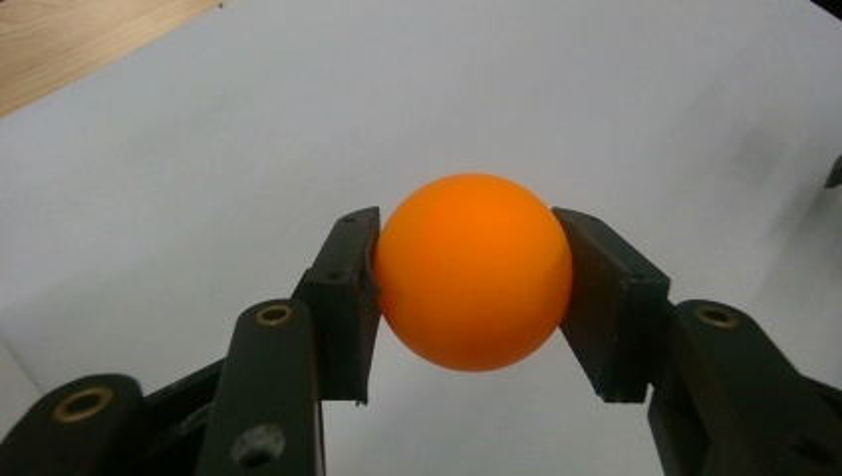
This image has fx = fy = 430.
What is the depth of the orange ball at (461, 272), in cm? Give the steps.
Real size ≈ 4.1 cm
Endpoints: (376, 272), (570, 272)
Size in pixels = 570 - 376 = 194 px
Distance = focal length · real size / size in pixels = 430 · 4.1 / 194 = 9.1 cm
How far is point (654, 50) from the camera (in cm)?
32.5
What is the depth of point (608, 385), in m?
0.081
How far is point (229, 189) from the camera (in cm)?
23.4
